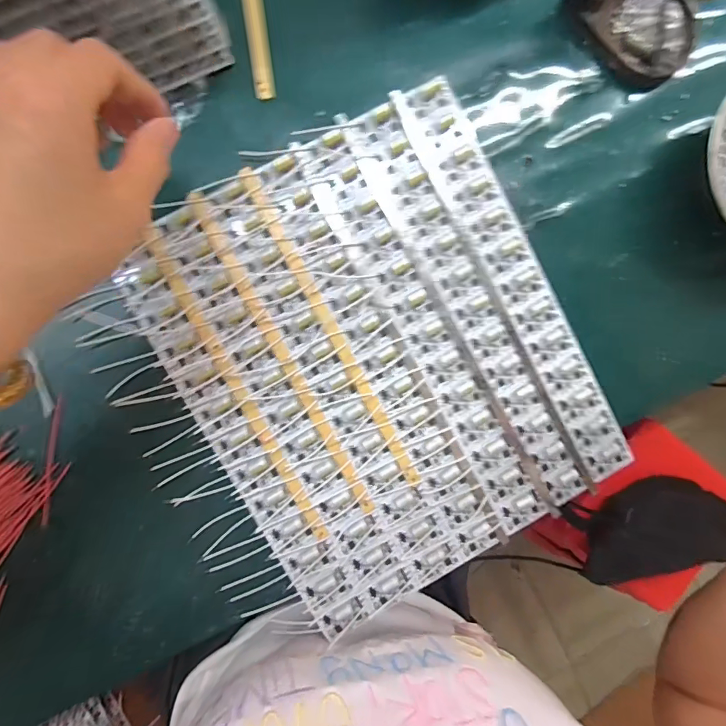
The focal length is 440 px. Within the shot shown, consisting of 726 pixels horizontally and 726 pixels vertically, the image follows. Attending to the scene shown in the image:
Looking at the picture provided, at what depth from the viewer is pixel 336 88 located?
28.7 centimetres

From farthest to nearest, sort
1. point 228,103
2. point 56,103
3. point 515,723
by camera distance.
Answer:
1. point 228,103
2. point 515,723
3. point 56,103

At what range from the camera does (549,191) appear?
302 mm

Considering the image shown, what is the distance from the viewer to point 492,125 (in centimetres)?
29.3

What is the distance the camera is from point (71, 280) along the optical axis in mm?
165

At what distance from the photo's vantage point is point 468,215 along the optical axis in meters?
0.292

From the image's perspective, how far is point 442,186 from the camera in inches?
11.34

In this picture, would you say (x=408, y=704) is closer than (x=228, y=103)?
Yes

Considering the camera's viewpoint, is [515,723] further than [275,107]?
No

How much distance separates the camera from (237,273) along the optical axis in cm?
27.8

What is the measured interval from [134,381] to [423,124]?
9.67 inches

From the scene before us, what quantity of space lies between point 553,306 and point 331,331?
15.2cm

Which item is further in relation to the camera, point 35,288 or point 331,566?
point 331,566

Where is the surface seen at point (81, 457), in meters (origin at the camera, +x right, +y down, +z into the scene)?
(-0.177, 0.059, 0.279)

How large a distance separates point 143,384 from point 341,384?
12.3 centimetres

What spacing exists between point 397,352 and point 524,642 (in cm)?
105.1

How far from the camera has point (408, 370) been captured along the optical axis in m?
0.292

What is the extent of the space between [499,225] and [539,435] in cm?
14.5

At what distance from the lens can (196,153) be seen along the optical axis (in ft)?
0.919

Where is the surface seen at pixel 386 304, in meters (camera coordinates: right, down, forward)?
(0.015, -0.038, 0.288)

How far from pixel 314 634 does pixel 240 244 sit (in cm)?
25.7

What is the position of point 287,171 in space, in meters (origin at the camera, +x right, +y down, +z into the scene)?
(-0.047, -0.120, 0.278)

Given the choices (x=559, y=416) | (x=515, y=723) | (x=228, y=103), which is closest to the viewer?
(x=515, y=723)
